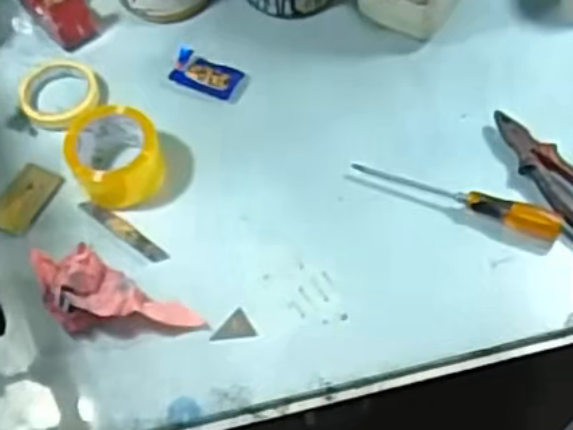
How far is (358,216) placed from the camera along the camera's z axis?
38.43 inches

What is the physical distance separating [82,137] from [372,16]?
0.39 m

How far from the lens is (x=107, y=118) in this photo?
1020 mm

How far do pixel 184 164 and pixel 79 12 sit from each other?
256 mm

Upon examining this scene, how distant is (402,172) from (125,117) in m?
0.33

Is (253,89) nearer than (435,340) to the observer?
No

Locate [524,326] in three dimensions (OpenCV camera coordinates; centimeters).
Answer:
(25.3, 11.8, 89.3)

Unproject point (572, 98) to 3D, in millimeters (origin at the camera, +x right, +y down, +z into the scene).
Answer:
(351, -143, 1033)

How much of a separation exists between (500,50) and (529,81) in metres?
0.05

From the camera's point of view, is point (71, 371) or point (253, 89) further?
point (253, 89)

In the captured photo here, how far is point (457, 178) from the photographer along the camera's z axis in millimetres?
984

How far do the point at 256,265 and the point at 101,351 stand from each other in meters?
0.19

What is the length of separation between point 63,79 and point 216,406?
0.49 meters

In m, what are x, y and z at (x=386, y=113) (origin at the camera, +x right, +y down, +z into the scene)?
(0.124, -0.125, 1.053)

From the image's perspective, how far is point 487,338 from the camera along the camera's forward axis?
890 millimetres

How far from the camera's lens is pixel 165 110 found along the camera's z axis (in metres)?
1.06

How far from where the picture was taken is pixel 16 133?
43.06 inches

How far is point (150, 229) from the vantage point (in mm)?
990

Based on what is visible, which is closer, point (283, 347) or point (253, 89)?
point (283, 347)

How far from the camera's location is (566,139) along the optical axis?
1022 mm

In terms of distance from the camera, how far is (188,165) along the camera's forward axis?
1020 millimetres
